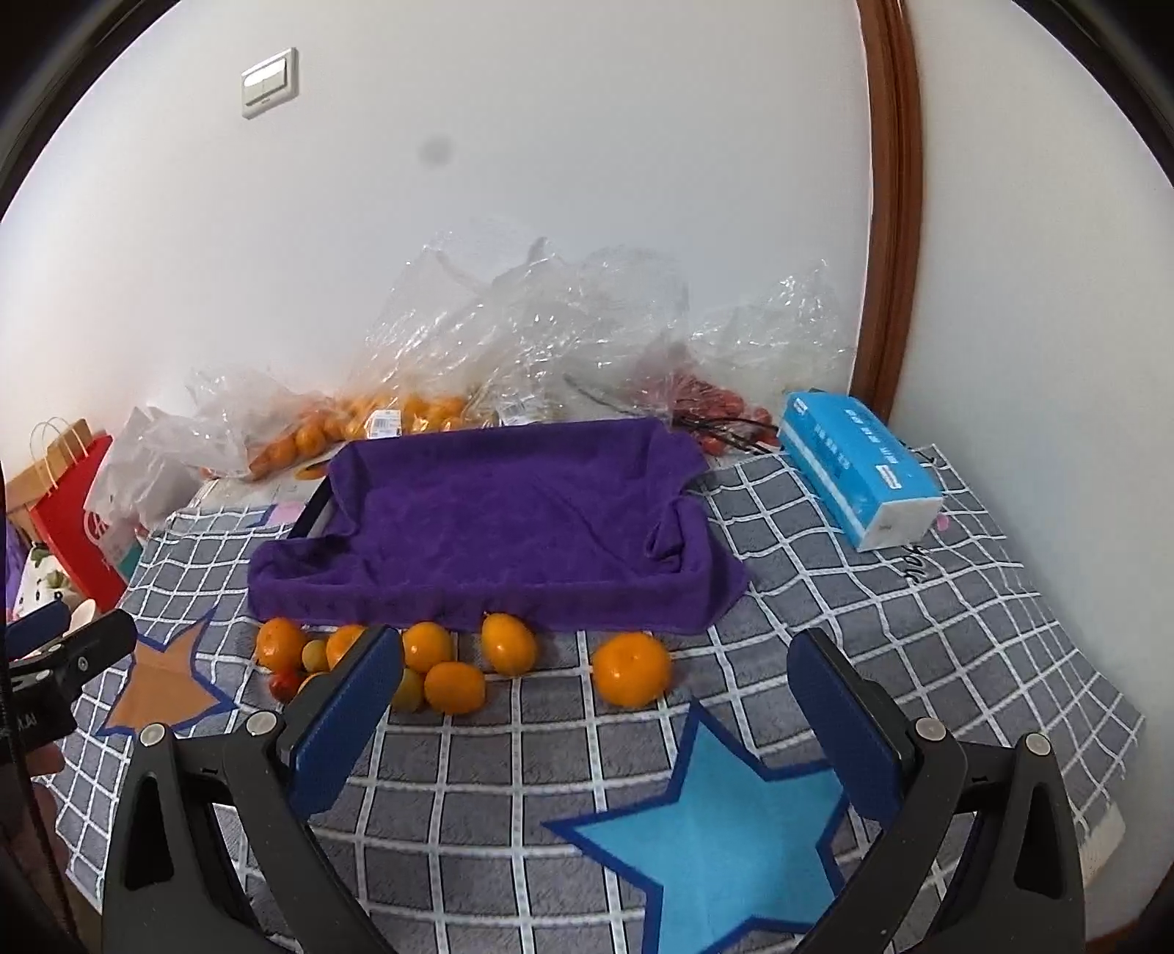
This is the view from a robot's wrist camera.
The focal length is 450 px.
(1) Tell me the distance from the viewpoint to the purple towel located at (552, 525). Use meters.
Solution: 0.359 m.
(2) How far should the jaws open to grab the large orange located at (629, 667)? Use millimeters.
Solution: About 42 mm across.
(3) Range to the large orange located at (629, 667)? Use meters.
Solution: I'd estimate 0.226 m.
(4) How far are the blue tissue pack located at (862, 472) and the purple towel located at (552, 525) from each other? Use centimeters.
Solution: Roughly 24.8 cm.
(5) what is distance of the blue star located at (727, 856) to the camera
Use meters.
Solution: 0.160 m from the camera.
